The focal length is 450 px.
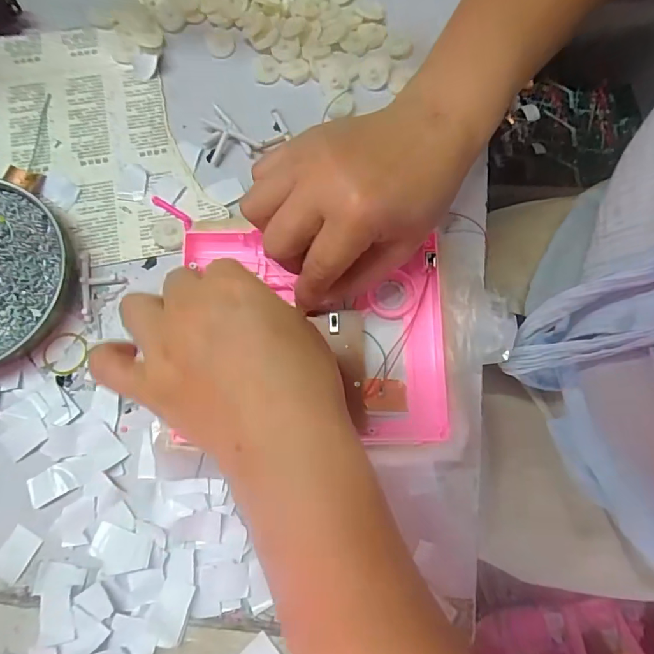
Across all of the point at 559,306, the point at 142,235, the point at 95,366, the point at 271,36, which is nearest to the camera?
the point at 95,366

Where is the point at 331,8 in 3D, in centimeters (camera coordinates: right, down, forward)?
(0.4, -26.5, 37.6)

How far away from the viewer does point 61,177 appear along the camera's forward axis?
0.34 meters

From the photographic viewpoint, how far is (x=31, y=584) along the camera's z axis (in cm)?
28.4

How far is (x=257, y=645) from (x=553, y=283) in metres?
0.34

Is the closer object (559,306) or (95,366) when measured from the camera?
(95,366)

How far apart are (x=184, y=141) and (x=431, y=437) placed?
285 mm

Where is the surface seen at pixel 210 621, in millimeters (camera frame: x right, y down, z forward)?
(-71, 178, 277)

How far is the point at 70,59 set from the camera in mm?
365

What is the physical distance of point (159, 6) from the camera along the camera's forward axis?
0.37 meters

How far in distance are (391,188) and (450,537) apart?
0.22 metres

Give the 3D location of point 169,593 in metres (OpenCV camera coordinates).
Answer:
(-0.096, 0.162, 0.279)

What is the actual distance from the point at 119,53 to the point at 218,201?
0.16 m

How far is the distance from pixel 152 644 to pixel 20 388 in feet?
0.60

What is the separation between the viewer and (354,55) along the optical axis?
0.37 meters

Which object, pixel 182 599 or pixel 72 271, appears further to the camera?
pixel 72 271

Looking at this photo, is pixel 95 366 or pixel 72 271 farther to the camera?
pixel 72 271

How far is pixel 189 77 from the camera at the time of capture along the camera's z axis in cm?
36.6

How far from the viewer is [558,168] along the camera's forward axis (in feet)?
2.19

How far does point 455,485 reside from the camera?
0.30 meters

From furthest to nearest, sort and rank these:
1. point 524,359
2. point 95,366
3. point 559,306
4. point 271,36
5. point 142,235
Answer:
1. point 271,36
2. point 142,235
3. point 524,359
4. point 559,306
5. point 95,366

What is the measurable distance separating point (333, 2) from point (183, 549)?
432 millimetres

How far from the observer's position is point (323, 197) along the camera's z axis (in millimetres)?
213
